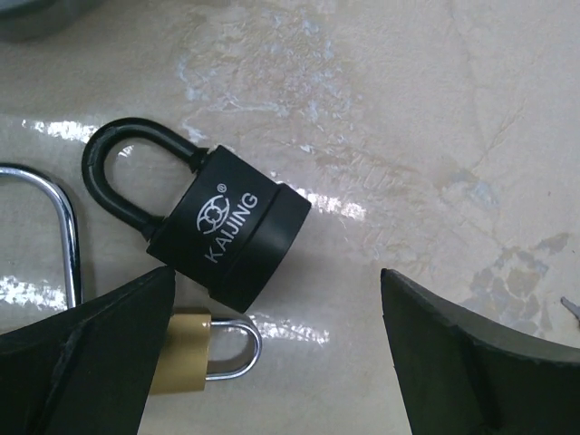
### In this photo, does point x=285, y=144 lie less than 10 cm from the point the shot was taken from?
no

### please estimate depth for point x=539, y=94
22.8 cm

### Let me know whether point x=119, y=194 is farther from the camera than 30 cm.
no

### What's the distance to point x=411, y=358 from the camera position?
11.0 cm

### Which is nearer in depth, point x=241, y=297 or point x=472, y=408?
point x=472, y=408

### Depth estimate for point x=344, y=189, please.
18.6 cm

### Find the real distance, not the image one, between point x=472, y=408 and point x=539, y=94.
23.2 cm

